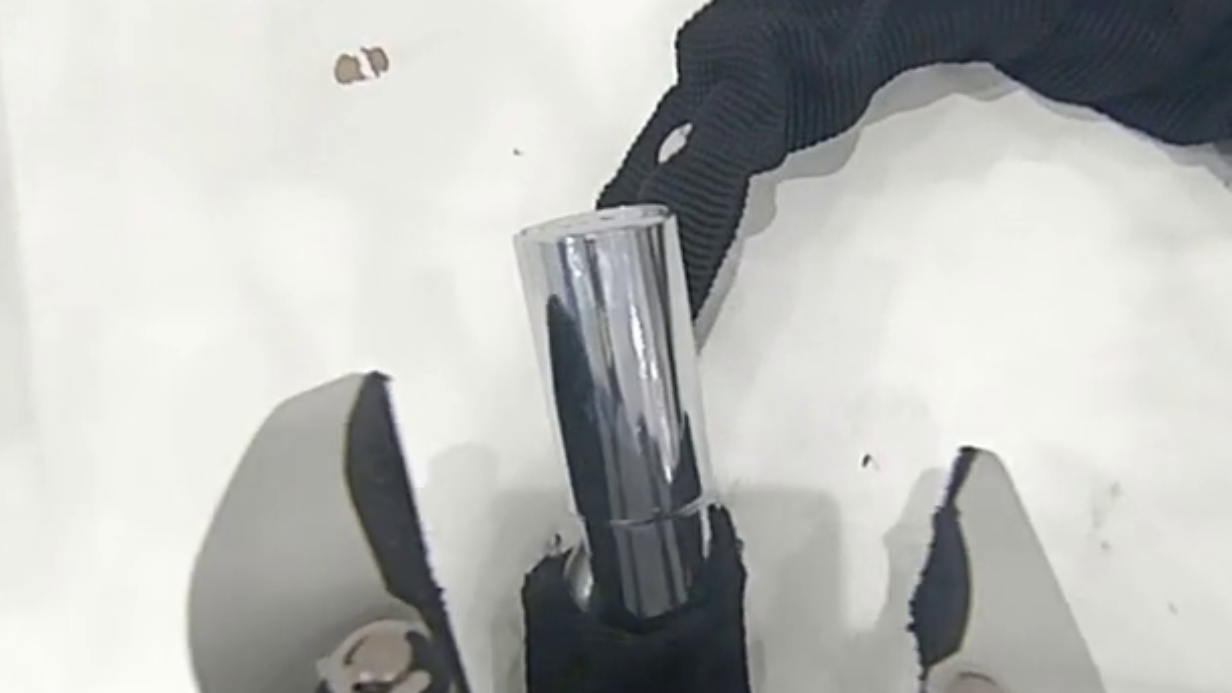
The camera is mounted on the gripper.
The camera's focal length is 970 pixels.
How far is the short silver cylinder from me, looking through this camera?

10.7 cm

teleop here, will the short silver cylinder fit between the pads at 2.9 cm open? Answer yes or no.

yes

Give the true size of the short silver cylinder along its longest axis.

4.7 cm

